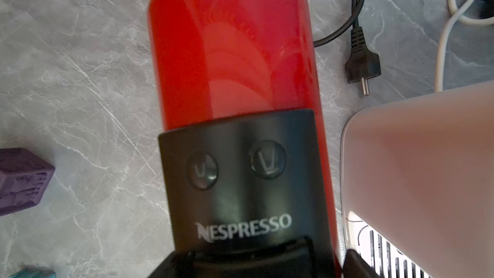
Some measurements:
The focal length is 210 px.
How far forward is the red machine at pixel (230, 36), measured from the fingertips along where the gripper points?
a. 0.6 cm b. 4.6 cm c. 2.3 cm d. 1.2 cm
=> c
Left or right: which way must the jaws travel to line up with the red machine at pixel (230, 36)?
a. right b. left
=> b
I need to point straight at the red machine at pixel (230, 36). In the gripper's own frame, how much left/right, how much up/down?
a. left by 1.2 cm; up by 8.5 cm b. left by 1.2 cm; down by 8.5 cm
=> a
